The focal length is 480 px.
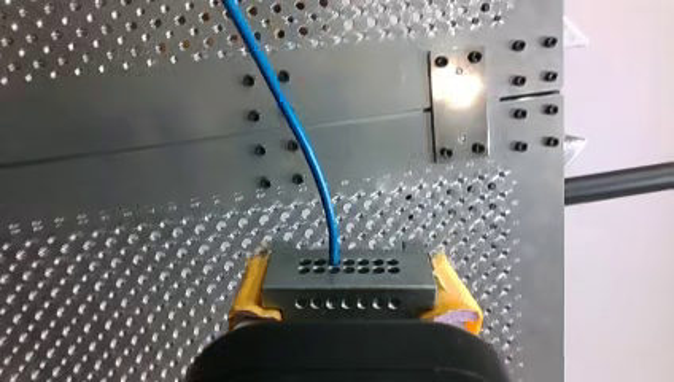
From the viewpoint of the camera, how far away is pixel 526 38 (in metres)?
0.429

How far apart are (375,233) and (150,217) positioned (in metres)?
0.210

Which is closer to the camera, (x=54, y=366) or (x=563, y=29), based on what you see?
(x=563, y=29)

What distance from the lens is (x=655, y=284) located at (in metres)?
0.534

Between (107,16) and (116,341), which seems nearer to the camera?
(107,16)

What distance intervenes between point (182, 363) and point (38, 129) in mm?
252

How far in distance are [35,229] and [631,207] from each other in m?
0.589

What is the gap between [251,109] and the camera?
1.384 feet

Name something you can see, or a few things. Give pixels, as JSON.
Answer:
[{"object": "blue cable", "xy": [294, 120]}, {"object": "connector", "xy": [350, 280]}]

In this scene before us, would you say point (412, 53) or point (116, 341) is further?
point (116, 341)

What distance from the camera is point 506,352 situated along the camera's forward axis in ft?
1.660

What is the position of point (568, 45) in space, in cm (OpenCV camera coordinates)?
(21.4, -14.9, 45.0)

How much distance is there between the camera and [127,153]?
42.1 centimetres

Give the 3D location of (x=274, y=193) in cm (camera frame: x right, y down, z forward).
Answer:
(-6.0, -1.0, 44.3)

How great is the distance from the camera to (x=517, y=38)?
0.428 meters

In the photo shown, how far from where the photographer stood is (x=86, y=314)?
1.489ft

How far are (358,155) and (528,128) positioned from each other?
161mm

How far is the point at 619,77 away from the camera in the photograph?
1.560 feet
